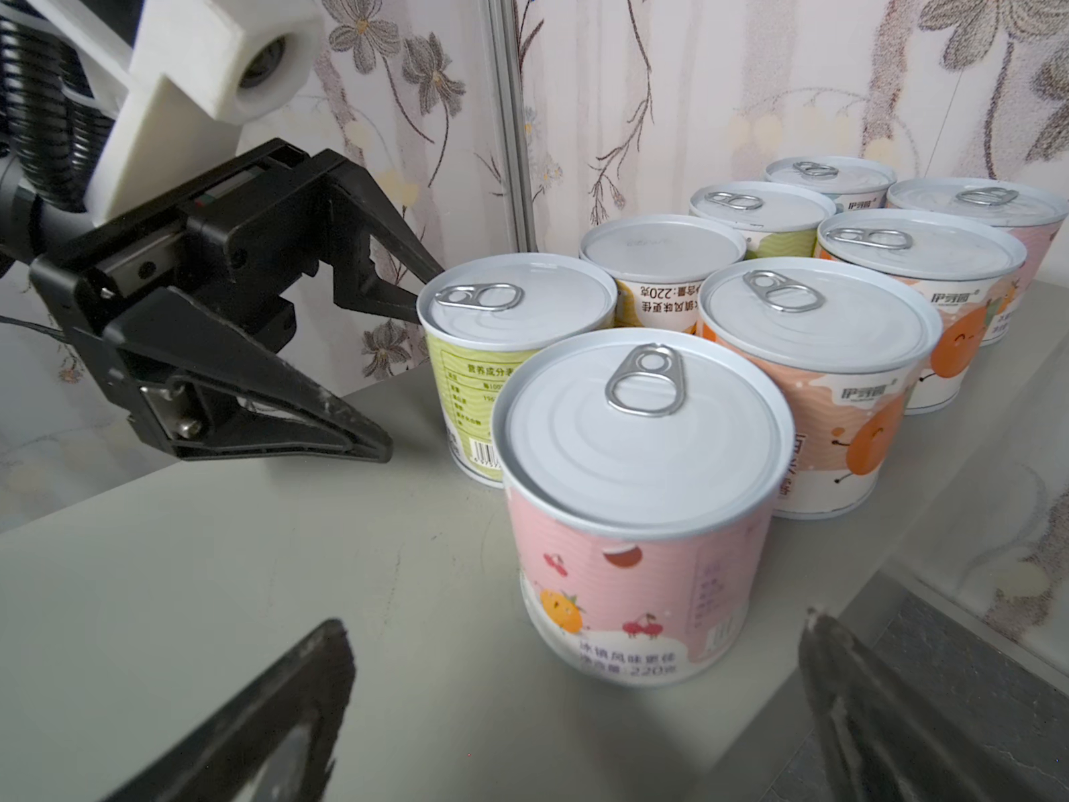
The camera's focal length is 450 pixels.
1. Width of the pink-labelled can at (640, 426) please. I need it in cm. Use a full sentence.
The real-world width of the pink-labelled can at (640, 426) is close to 6.2 centimeters.
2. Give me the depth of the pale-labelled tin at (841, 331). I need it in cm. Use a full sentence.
The depth of the pale-labelled tin at (841, 331) is 14.7 centimeters.
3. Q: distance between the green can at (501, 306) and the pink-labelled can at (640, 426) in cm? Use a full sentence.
The Euclidean distance from the green can at (501, 306) to the pink-labelled can at (640, 426) measures 8.1 centimeters.
